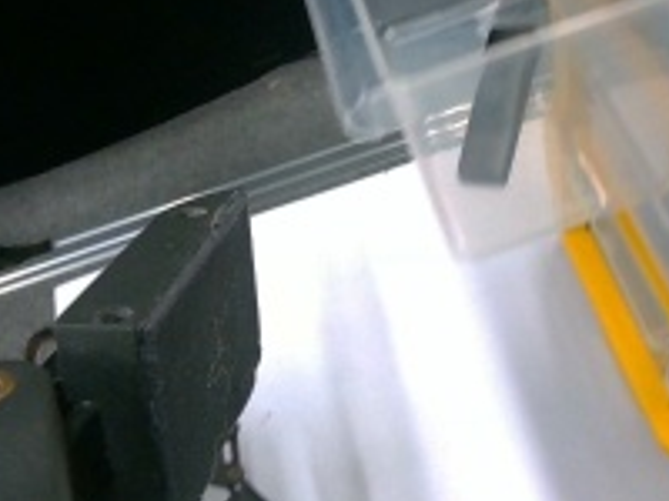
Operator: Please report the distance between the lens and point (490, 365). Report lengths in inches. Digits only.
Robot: 16.6
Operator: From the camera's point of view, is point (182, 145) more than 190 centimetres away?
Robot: no
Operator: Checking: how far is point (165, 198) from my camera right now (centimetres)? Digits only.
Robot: 143.6
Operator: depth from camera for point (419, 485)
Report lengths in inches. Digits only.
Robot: 15.8
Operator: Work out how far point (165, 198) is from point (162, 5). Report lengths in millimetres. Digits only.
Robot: 368
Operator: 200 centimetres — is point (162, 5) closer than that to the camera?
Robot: yes
